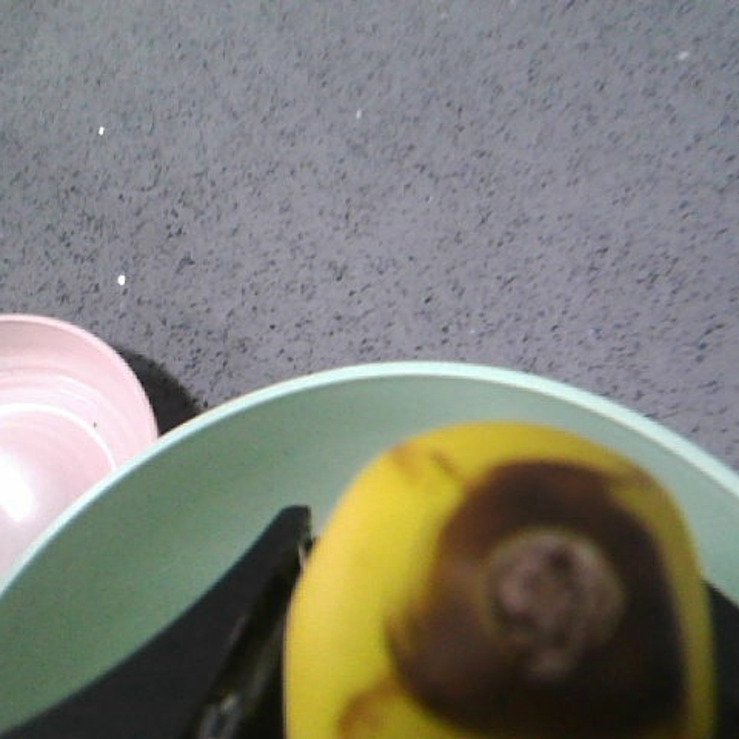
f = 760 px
Operator: Which of the banana at 501,584 and the bowl at 142,545 is closer to the fingertips of the robot arm?
Robot: The banana.
